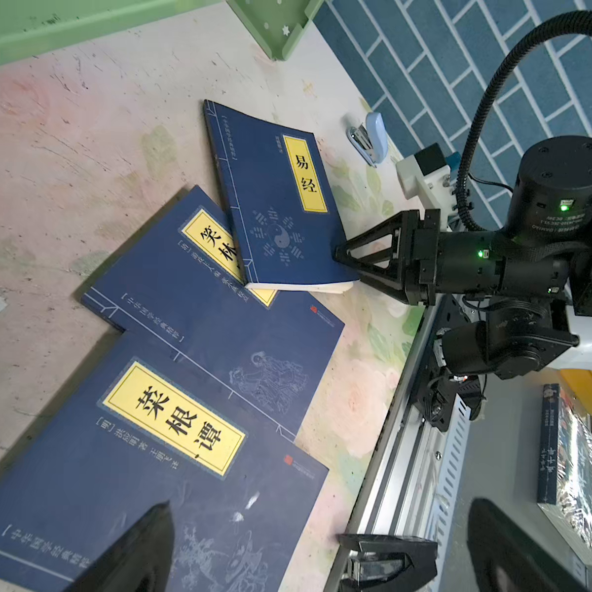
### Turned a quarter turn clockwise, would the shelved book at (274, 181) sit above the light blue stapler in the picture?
yes

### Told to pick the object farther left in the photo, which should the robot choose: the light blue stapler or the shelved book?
the shelved book

